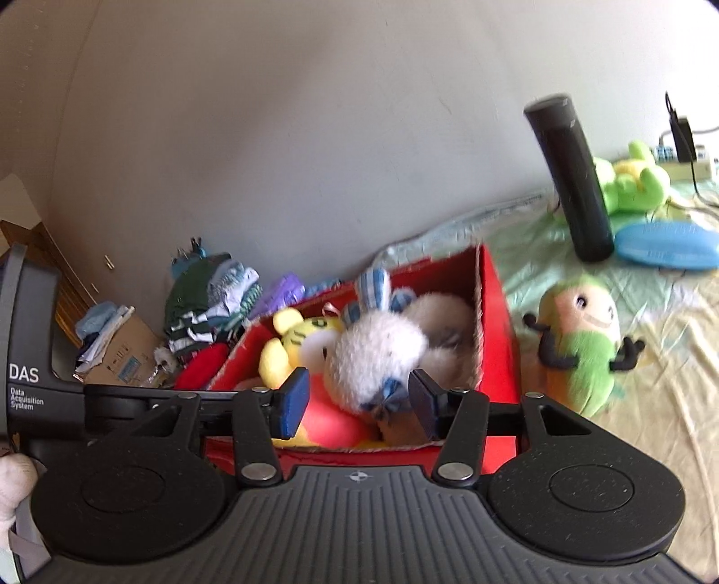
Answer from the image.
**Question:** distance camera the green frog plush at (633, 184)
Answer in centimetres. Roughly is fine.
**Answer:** 31 cm

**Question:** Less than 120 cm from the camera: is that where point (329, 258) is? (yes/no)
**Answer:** Yes

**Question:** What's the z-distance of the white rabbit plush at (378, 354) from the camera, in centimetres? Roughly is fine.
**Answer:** 21 cm

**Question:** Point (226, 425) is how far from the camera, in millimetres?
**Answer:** 85 mm

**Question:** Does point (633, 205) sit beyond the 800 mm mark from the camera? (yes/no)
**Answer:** No

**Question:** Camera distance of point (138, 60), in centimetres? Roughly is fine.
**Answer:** 63 cm

